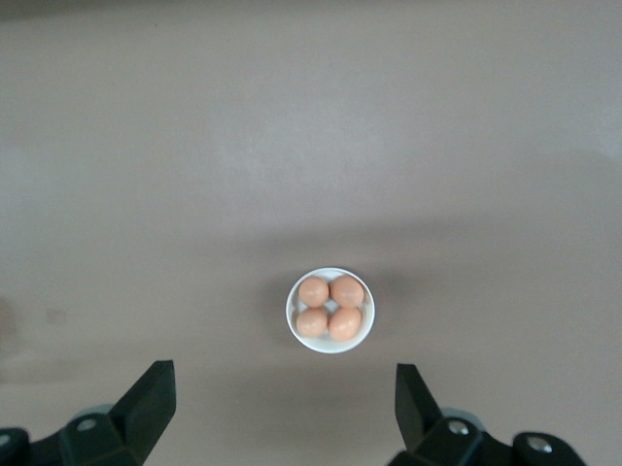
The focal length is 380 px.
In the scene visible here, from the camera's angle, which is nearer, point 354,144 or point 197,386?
point 354,144

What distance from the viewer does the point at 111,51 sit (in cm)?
51.5

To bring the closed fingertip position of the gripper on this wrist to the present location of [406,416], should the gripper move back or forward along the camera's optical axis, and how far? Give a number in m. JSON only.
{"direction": "back", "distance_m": 0.033}

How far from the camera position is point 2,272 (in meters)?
0.558

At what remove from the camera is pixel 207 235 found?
1.793 ft

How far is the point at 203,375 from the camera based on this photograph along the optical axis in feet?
1.886

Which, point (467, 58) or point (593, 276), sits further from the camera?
point (593, 276)

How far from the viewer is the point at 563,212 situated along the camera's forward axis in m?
0.535

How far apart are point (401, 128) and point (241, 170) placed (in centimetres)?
23.2

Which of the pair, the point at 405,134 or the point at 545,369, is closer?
the point at 405,134

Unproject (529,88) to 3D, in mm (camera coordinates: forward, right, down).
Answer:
(513, 297, -201)

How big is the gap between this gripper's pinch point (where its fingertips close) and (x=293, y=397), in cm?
45.7

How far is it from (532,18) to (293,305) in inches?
19.89

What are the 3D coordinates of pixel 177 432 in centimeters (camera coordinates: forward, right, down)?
(58.8, -21.5, 31.3)

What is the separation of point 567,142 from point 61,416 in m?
0.862

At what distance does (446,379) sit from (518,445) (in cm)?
52.4

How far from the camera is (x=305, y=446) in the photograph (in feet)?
1.930

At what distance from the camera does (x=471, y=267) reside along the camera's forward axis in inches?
21.55

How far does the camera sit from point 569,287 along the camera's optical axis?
1.801ft

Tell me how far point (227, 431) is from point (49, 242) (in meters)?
0.395

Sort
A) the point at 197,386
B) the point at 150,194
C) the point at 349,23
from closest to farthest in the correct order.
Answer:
the point at 349,23
the point at 150,194
the point at 197,386

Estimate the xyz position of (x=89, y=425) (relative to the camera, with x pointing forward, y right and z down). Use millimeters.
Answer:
(104, -62, 53)

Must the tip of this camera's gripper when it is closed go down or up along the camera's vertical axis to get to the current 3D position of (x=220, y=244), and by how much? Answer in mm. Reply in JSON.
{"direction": "up", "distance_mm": 46}

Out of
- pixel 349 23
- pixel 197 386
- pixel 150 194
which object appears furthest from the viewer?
pixel 197 386

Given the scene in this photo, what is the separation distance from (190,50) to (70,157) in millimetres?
230

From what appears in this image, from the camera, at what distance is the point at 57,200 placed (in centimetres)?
54.3

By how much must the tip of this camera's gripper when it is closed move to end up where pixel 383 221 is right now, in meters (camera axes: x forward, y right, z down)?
(0.377, 0.111, -0.078)
